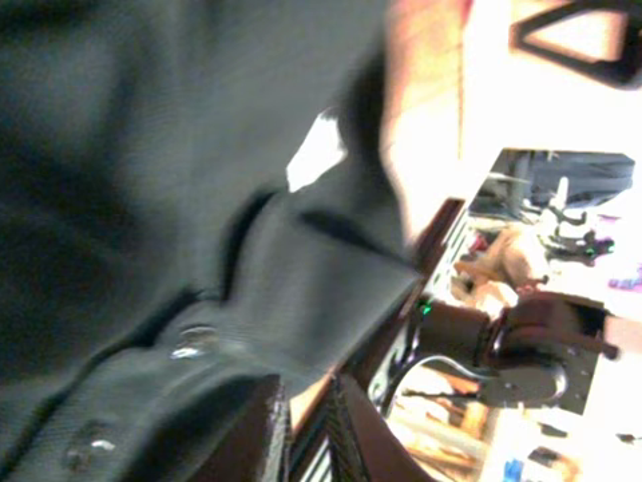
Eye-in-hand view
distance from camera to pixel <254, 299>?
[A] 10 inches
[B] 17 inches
A
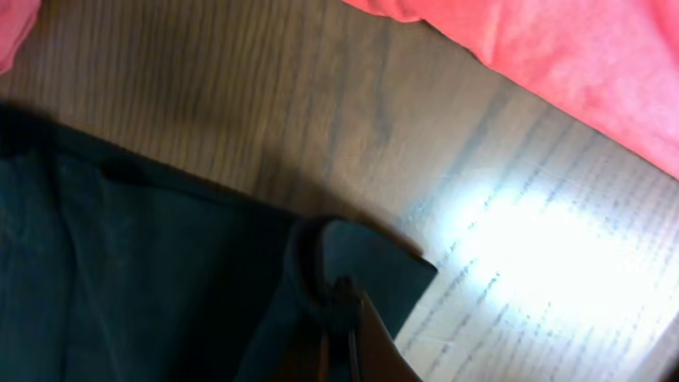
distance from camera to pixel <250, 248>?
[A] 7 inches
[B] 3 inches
A
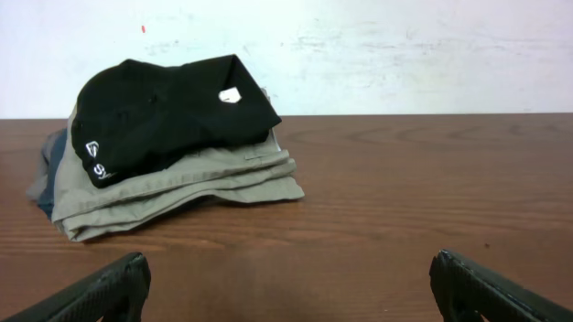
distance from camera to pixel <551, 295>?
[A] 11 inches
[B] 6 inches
A
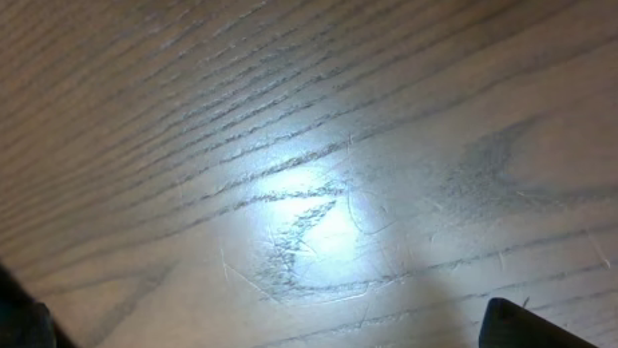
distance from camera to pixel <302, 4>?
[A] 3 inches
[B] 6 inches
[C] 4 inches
B
